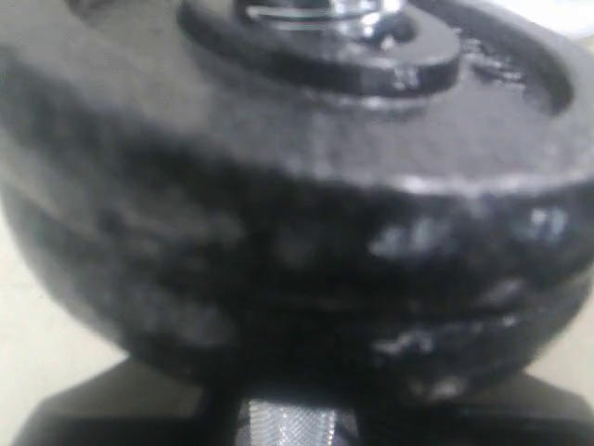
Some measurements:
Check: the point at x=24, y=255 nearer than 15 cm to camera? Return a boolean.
false
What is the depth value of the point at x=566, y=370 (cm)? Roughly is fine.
22 cm
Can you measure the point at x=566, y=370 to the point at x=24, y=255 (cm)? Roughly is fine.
29 cm
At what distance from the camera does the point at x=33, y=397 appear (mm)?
263 mm
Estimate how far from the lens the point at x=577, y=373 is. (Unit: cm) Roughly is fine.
21 cm
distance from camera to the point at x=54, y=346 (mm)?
263 mm
